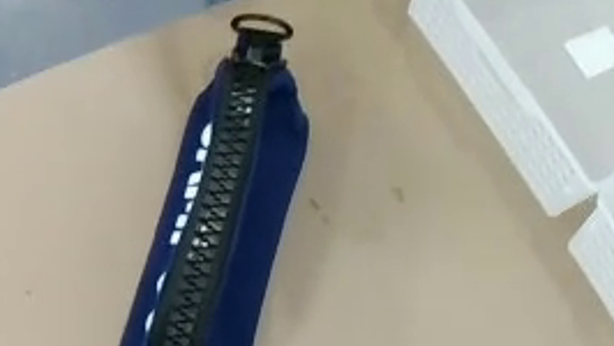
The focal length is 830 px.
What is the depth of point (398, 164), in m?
0.57
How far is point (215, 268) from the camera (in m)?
0.42
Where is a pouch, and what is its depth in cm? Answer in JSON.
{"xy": [215, 224], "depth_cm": 43.0}
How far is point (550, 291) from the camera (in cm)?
54.6
